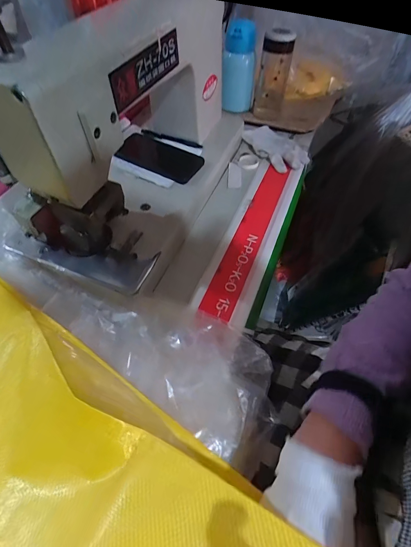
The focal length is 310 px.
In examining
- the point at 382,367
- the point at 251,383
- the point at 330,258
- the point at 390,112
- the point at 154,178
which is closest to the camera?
the point at 382,367

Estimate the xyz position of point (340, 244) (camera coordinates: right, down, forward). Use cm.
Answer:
(50.5, -10.9, 114.3)

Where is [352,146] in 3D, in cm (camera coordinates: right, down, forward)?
(44.1, -38.1, 91.8)

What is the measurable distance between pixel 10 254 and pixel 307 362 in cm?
49.2

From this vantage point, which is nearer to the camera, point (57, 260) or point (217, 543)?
point (217, 543)

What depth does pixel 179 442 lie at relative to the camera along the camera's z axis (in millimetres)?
315

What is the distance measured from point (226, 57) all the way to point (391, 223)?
2.478 ft

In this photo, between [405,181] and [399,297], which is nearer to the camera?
[399,297]

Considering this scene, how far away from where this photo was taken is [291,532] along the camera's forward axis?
21.9cm

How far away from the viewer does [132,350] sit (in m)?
0.40

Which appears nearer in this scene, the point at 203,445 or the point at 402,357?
the point at 402,357

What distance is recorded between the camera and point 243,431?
0.34 m

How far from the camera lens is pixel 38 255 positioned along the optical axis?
47.0 centimetres

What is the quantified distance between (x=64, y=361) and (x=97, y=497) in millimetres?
134

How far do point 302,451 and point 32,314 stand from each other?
338mm

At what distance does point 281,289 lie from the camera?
1436 millimetres

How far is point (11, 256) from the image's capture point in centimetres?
46.5

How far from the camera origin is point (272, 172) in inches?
25.81

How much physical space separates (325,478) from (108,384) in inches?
8.86

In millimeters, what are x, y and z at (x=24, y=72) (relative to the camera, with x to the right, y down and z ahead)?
(-164, -182, 277)

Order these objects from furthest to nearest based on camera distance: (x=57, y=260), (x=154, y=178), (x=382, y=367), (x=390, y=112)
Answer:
(x=390, y=112), (x=154, y=178), (x=57, y=260), (x=382, y=367)

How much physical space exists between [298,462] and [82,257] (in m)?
0.38

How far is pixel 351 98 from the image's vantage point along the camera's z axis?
35.92 inches
